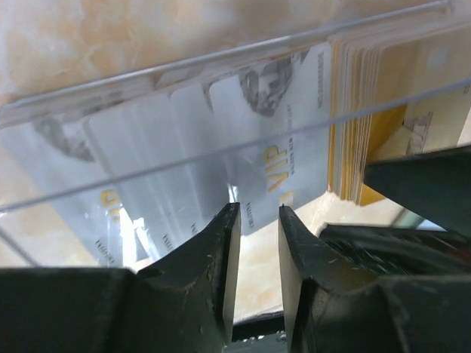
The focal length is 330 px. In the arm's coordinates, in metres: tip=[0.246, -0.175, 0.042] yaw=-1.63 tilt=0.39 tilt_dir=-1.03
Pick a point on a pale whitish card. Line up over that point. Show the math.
Pale whitish card: at (278, 167)
Spot straight below the gripper: (250, 202)
Offset right in the picture ≈ 0.014 m
Offset up in the picture ≈ 0.016 m
Picture right, in the arm's axes = (cos(yaw), sin(yaw)) = (cos(-1.63), sin(-1.63)) = (-0.059, -0.998)
Picture up, in the arm's axes = (-sin(yaw), cos(yaw)) = (0.998, -0.059)
Move = offset right · picture right + offset up · picture up = 0.014 · (-0.059, -0.998) + 0.016 · (0.998, -0.059) = (0.015, -0.015) m
Goal = tip + move = (0.246, -0.175) + (0.015, -0.015) = (0.261, -0.190) m
Length of the move = √(0.015² + (-0.015)²) = 0.021 m
Lined up before moving (within 0.02 m)? 0.021 ≥ 0.02, so no
